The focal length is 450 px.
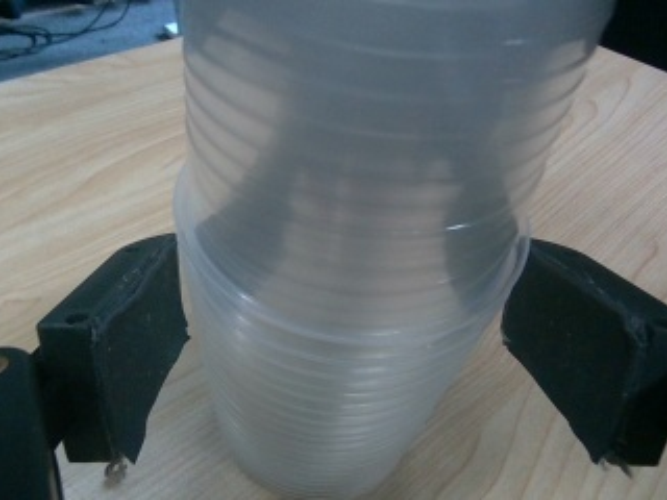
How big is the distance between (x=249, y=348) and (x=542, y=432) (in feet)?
0.450

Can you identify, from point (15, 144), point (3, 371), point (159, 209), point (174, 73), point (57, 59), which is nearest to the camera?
point (3, 371)

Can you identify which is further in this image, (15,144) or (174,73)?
(174,73)

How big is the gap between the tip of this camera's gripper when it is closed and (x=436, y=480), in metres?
0.085

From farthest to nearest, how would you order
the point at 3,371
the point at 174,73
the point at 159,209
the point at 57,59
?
1. the point at 57,59
2. the point at 174,73
3. the point at 159,209
4. the point at 3,371

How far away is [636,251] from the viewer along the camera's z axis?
0.240 m

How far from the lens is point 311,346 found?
0.071 metres

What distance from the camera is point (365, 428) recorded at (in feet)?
0.361

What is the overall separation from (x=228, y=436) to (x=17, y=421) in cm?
9.7

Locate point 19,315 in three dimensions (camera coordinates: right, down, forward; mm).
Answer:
(-127, 27, 173)

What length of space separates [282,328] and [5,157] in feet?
0.818

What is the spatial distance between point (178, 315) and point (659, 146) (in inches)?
13.44

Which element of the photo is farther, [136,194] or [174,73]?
[174,73]

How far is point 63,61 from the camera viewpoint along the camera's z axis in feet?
4.823

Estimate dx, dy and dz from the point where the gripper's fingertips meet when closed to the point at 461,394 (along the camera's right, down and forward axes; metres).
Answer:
(0.046, 0.047, 0.060)

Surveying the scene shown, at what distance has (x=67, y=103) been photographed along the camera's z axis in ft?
0.914

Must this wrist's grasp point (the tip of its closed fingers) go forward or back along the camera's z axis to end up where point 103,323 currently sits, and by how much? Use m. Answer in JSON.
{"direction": "back", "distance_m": 0.049}

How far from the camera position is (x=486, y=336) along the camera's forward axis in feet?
0.637

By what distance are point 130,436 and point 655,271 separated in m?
0.249

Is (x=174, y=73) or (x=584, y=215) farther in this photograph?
(x=174, y=73)

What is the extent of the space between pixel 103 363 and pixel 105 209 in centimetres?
17.9

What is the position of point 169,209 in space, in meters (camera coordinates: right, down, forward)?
(-0.083, -0.021, 0.225)

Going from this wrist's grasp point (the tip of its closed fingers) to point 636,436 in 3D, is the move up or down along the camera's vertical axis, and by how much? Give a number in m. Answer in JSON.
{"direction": "down", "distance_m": 0.022}

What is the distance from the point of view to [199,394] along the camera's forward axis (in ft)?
0.528

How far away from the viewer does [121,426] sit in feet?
0.231

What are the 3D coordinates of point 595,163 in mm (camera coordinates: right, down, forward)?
(162, -54, 292)

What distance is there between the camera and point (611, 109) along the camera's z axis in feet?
1.122
